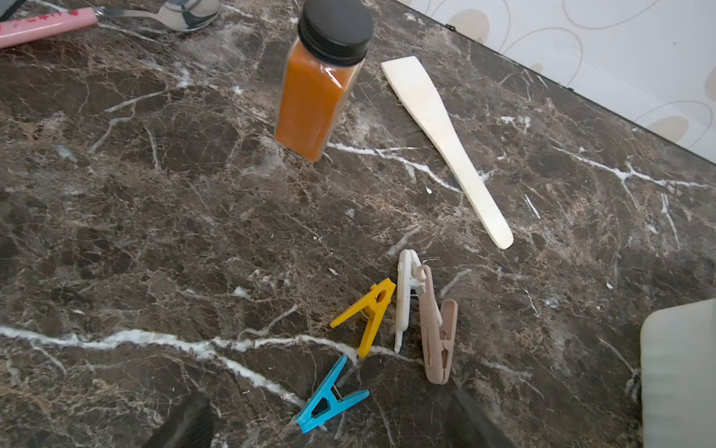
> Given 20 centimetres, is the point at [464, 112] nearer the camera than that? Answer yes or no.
No
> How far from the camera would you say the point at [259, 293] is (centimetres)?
Looks like 21.4 centimetres.
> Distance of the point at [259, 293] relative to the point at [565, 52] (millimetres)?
roughly 486 millimetres
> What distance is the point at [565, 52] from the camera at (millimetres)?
449 millimetres or so.
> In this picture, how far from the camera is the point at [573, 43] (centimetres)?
That's 43.8 centimetres.
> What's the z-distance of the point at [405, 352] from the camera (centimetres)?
Roughly 24.0 centimetres.
